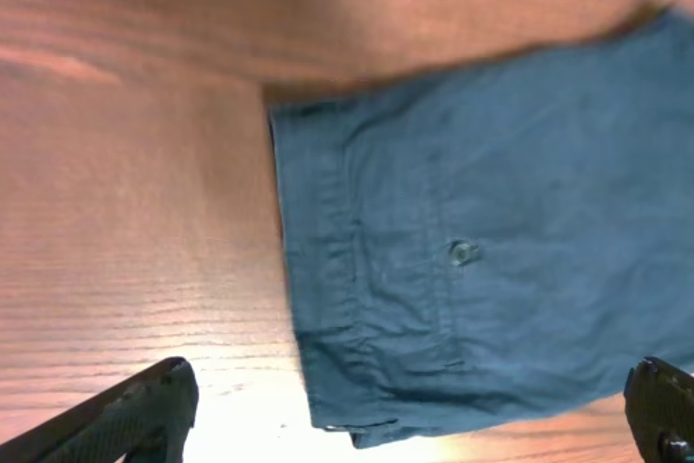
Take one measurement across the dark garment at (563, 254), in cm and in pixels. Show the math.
Actual size: about 25.3 cm
Endpoints: (516, 59), (598, 397)
Size in the image = sqrt((598 - 516)^2 + (397 - 59)^2) = 348 px
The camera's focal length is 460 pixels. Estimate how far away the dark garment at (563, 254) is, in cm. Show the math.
Distance from the camera = focal length * actual size / size in the image = 460 * 25.3 / 348 = 33.4 cm
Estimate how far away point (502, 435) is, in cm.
33.5
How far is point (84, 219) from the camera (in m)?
0.25
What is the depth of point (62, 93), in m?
0.25
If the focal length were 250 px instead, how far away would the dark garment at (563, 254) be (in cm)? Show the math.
Distance from the camera = focal length * actual size / size in the image = 250 * 25.3 / 348 = 18.2 cm
